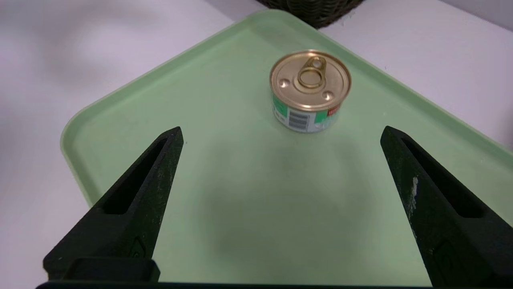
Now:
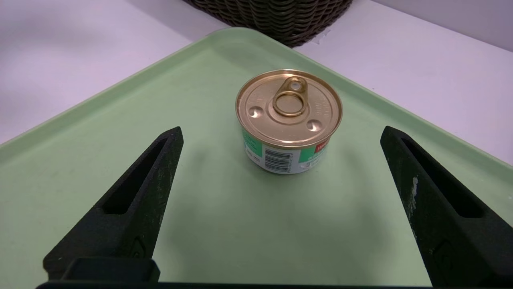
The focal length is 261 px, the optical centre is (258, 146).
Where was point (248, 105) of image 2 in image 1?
[279, 77]
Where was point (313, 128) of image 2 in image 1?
[327, 97]
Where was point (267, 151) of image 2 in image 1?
[290, 112]
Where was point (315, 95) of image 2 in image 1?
[331, 72]
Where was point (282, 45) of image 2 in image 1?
[310, 27]
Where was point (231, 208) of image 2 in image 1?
[261, 153]
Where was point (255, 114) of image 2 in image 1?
[283, 85]
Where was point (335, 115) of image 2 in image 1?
[345, 88]
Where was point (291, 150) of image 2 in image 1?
[309, 113]
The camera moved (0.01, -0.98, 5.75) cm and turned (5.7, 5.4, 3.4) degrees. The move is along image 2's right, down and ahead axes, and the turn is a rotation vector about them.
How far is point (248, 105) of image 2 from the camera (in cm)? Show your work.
In image 1: (279, 77)
Lens distortion: small
With the camera's turn undone = (279, 77) rotated by (-5.7, -5.4, -3.4) degrees = (251, 104)
Disparity in x = 251 - 248 = 3 px, too small to triangulate
Depth ≈ 16.7 cm
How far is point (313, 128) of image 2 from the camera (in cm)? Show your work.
In image 1: (327, 97)
Lens distortion: small
With the camera's turn undone = (327, 97) rotated by (-5.7, -5.4, -3.4) degrees = (298, 121)
Disparity in x = 298 - 313 = -15 px
Pixels from centre = 298 - 258 = 40 px
Depth = (focal length · move right - pixels from centre · move ahead) / disparity = (261 · 0.01 - 40 · 5.75) / (-15) = (2.61 - 230) / (-15) = -227.39 / (-15) = 15.2 cm
